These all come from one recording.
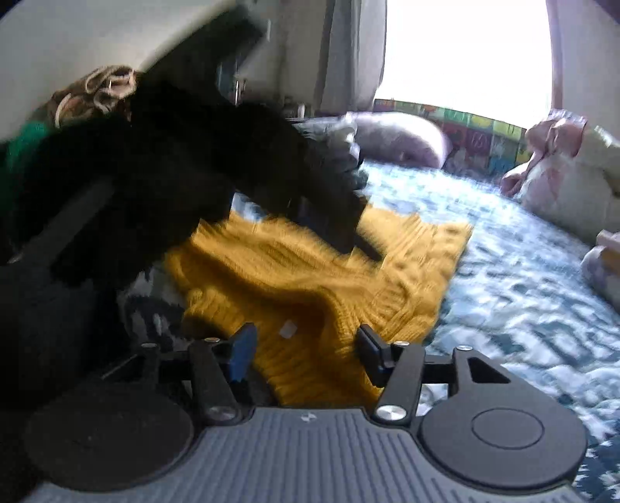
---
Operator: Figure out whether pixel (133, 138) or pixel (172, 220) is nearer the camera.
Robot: pixel (133, 138)
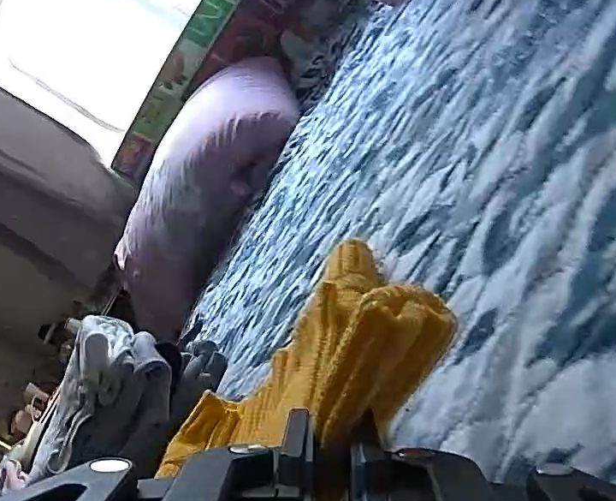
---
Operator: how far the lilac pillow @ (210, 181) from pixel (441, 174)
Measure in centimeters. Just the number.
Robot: 106.0
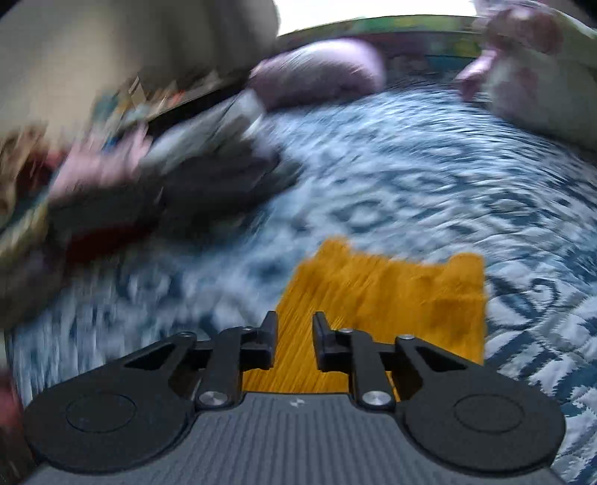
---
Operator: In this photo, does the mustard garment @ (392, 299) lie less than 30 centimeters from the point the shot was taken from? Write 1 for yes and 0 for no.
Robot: 1
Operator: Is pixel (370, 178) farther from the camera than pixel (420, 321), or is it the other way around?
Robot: pixel (370, 178)
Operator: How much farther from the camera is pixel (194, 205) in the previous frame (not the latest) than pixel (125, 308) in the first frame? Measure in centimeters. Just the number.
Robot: 118.7
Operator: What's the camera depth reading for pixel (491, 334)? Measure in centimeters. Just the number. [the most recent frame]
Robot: 18.3
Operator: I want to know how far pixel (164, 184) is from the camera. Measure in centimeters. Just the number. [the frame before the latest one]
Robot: 147.8
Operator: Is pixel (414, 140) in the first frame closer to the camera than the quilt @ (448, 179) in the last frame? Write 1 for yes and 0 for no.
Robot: 0
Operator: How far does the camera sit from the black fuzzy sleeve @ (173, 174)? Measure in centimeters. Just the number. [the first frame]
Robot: 11.3
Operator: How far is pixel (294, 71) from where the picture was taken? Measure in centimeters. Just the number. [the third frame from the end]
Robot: 206.9
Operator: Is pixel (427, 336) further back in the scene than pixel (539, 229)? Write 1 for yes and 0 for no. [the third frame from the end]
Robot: 0
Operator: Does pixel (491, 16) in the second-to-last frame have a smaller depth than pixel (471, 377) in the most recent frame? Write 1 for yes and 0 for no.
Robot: 0
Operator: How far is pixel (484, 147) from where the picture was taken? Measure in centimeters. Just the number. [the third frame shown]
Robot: 44.6
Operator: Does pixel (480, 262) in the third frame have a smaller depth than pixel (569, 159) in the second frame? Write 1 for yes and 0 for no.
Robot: 1
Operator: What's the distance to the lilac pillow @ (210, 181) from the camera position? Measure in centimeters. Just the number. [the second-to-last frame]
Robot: 140.8
